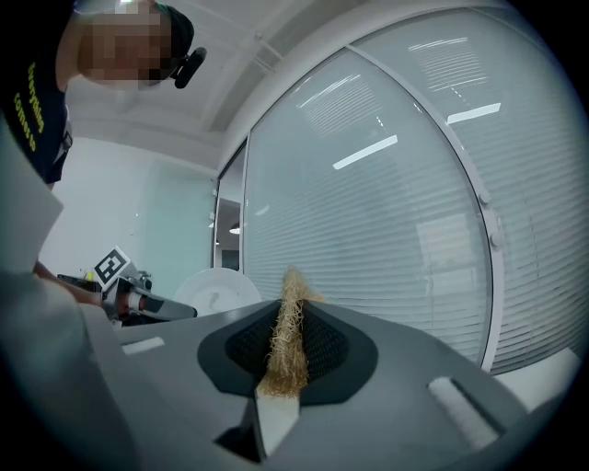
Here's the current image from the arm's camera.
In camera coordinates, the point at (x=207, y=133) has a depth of 1.765 m.
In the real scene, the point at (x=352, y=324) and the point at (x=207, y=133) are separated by 2.801 m, point to point.
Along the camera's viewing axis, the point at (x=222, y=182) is 1.696 m out.
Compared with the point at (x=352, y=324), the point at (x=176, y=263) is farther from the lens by 1.120 m.
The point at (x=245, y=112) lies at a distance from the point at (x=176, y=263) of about 1.968 m.
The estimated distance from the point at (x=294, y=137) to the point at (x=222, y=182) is 1.435 m.
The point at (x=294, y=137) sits 0.658 m from the camera.
